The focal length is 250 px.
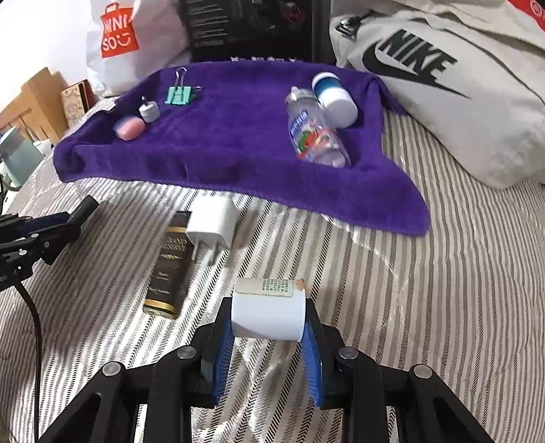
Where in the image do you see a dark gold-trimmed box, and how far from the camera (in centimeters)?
(169,266), 15.2 centimeters

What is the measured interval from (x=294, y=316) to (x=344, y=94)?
0.698ft

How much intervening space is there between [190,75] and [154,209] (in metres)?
0.246

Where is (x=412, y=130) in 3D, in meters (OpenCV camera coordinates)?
(0.161, -0.109, 0.243)

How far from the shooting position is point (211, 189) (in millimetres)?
199

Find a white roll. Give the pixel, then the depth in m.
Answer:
[268, 315], 0.098 m

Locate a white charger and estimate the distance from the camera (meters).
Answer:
(212,221), 0.153 meters

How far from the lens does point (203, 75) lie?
0.314 m

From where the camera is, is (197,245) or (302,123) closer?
(197,245)

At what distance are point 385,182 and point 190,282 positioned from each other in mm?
143

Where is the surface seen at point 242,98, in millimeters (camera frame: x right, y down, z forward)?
(-37, -156, 286)

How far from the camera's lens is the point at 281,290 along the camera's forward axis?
0.103 m

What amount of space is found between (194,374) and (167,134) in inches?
10.13

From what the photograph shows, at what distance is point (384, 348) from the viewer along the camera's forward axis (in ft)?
0.398

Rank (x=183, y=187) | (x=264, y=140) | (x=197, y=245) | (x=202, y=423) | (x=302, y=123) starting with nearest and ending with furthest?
1. (x=202, y=423)
2. (x=197, y=245)
3. (x=302, y=123)
4. (x=183, y=187)
5. (x=264, y=140)

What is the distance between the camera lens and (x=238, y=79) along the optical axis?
1.007 feet

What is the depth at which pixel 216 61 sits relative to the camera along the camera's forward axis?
361 millimetres

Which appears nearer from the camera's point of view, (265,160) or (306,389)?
(306,389)

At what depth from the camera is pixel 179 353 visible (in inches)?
2.68

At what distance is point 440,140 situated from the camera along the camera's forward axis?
8.68 inches
